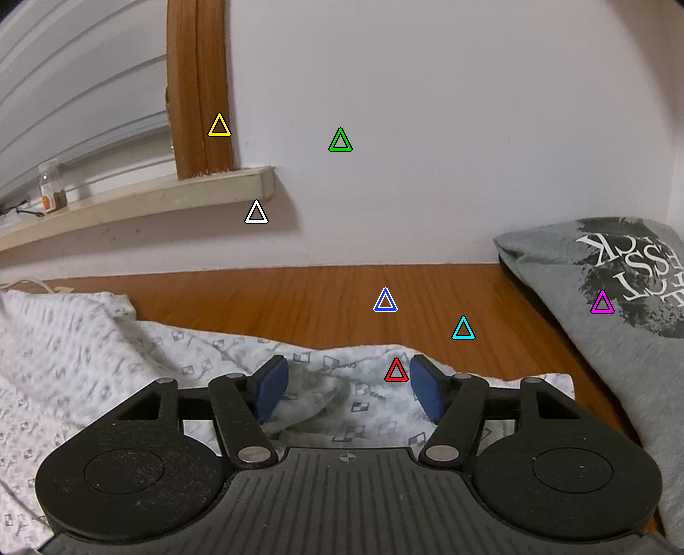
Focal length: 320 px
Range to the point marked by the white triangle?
Roughly 32.5 cm
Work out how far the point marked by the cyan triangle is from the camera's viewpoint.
Roughly 24.5 cm
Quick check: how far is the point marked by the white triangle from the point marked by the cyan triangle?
Roughly 23.6 cm
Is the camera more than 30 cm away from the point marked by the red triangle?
No
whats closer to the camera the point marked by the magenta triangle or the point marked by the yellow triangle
The point marked by the magenta triangle
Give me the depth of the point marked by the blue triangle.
Roughly 28.6 cm
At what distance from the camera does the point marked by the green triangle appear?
Roughly 28.7 cm
